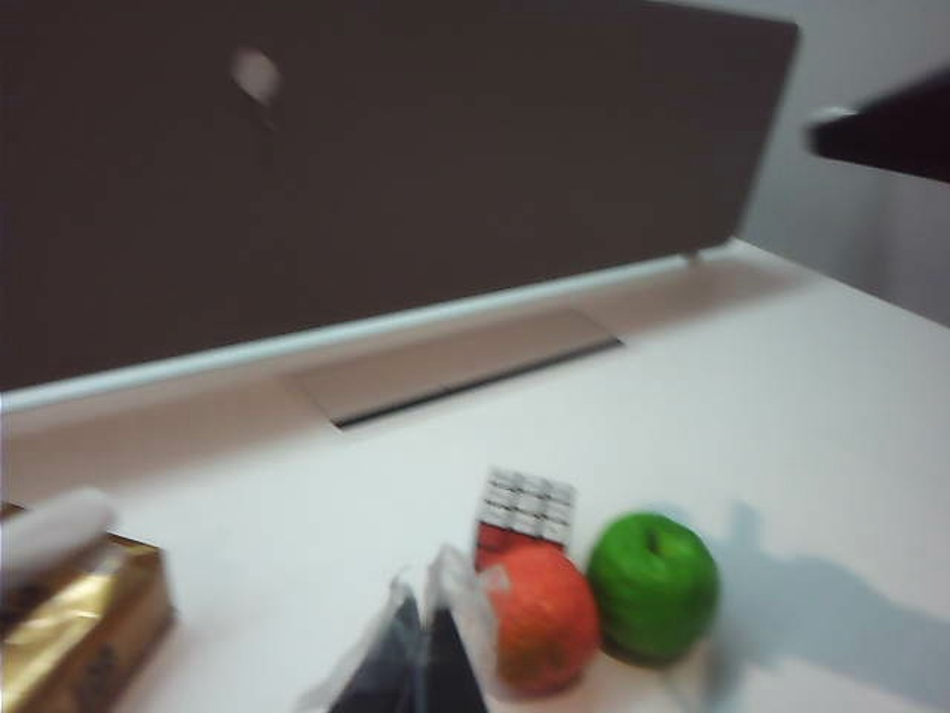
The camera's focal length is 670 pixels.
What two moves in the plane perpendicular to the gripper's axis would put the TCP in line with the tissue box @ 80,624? Move the gripper 184 millimeters left and 184 millimeters down.
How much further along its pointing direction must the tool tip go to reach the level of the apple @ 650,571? Roughly 216 millimeters ahead of the tips.
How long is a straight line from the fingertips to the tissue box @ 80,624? I estimate 301 millimeters.
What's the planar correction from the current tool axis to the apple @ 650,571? The alignment correction needed for the apple @ 650,571 in the gripper's frame is 101 millimeters right and 215 millimeters down.
